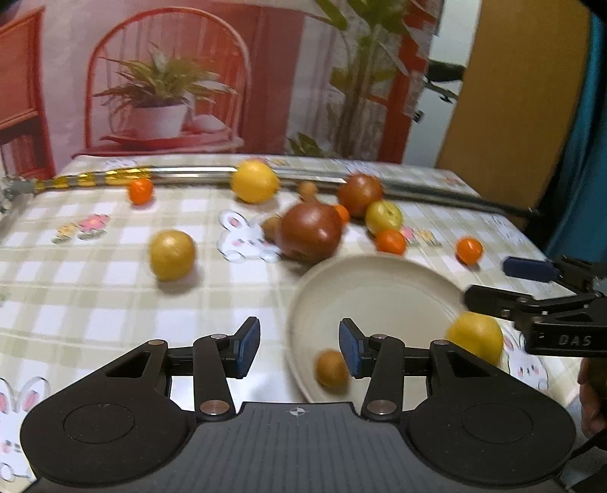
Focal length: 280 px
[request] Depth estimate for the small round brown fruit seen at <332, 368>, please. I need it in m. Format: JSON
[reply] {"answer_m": 0.174}
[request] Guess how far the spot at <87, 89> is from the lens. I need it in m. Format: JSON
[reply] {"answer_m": 0.437}
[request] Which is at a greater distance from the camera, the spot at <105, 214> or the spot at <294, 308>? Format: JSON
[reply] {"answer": "spot at <105, 214>"}
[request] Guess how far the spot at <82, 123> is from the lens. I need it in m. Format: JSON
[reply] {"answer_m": 0.485}
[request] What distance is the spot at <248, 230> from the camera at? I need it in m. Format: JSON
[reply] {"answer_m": 0.317}
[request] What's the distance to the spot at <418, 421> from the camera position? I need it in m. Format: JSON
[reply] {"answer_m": 0.051}
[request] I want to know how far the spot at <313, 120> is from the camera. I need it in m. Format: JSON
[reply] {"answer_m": 0.684}
